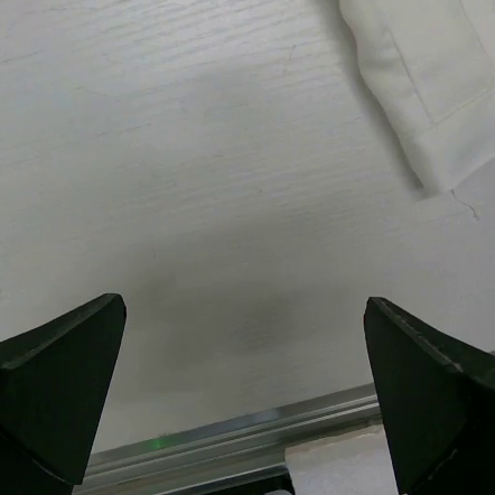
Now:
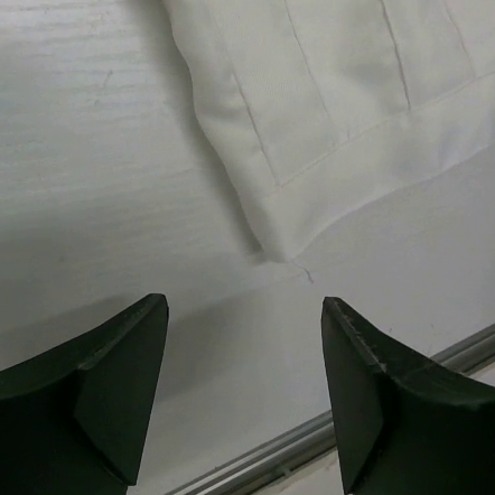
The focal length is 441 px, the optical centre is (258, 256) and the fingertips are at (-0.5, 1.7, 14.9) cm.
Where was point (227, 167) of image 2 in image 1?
[386, 112]
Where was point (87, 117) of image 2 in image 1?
[278, 83]
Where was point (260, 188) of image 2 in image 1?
[415, 128]
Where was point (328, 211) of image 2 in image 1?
[488, 144]
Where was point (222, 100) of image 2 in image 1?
[378, 54]
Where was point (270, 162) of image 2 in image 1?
[424, 103]
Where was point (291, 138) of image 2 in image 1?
[446, 79]
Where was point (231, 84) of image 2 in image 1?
[386, 39]
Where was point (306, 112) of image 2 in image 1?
[461, 54]
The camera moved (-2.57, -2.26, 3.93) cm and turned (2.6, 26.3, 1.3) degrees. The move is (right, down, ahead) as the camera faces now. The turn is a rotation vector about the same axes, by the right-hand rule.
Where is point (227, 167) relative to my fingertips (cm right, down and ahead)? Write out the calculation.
In image 1: (386, 112)
Lens distortion: small
With the camera's turn undone = (386, 112) rotated by (-2.6, -26.3, -1.3) degrees = (176, 137)
Shift in x = 176 − 227 = -51 px
Pixels from centre = 176 − 258 = -82 px
Depth = (focal length × move right − pixels from centre × move ahead) / shift = (441 × (-2.57) − (-82) × 3.93) / (-51) = (-1133.37 − (-322.26)) / (-51) = -811.11 / (-51) = 15.9 cm
Right of the camera = (x − centre x) × depth / focal length = (227 − 258) × 15.9 / 441 = -1.1 cm
Down from the camera = (y − centre y) × depth / focal length = (167 − 256) × 15.9 / 441 = -3.2 cm
Offset = (right, down, depth) − fingertips = (-1.1, -3.2, 15.9) − (-0.5, 1.7, 14.9) = (-0.6, -4.9, 1.0) cm
Would closing now pinch that exact spot? no
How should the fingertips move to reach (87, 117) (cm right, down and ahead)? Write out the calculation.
In image 1: (278, 83)
Lens distortion: small, but the parallax is too slight for a reliable depth
Depth ≈ 14.8 cm
Right of the camera = (x − centre x) × depth / focal length = (87 − 258) × 14.8 / 441 = -5.7 cm
Down from the camera = (y − centre y) × depth / focal length = (117 − 256) × 14.8 / 441 = -4.7 cm
Offset = (right, down, depth) − fingertips = (-5.7, -4.7, 14.8) − (-0.5, 1.7, 14.9) = (-5.2, -6.4, -0.1) cm
Would closing now pinch that exact spot? no
